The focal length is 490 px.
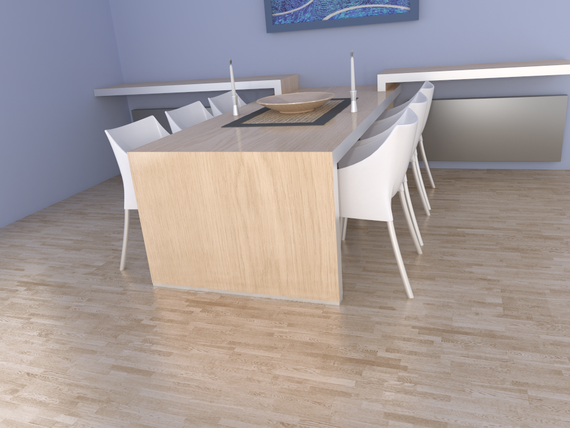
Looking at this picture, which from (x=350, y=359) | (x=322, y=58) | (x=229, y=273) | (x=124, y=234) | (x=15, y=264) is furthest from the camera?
(x=322, y=58)

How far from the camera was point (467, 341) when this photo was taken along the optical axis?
76.0 inches

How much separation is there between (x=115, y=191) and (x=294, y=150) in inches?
107

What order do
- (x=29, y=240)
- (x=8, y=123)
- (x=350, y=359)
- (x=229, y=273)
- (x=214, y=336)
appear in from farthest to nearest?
(x=8, y=123) → (x=29, y=240) → (x=229, y=273) → (x=214, y=336) → (x=350, y=359)

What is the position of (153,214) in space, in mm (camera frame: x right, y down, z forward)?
(-644, 1, 2424)

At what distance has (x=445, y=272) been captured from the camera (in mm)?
2474

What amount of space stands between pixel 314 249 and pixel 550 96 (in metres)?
2.58

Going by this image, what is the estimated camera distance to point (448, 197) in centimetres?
351

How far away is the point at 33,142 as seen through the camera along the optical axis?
12.8 feet

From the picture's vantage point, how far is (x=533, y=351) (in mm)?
1842

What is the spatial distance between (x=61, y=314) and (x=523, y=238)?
247cm

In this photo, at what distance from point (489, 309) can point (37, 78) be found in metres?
3.68

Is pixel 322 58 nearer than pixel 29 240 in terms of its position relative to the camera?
No

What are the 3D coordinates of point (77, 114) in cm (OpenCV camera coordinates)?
(-183, -88, 435)

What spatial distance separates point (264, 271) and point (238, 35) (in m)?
2.77

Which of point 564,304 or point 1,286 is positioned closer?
point 564,304

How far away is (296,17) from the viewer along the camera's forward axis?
13.4ft

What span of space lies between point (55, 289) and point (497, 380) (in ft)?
7.16

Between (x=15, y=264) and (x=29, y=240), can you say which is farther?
(x=29, y=240)

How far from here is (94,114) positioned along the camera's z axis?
4.54 m

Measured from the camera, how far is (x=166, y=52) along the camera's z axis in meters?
4.66

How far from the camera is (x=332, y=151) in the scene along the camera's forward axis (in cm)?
202

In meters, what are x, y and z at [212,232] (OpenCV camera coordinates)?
(-0.35, 0.09, 2.35)
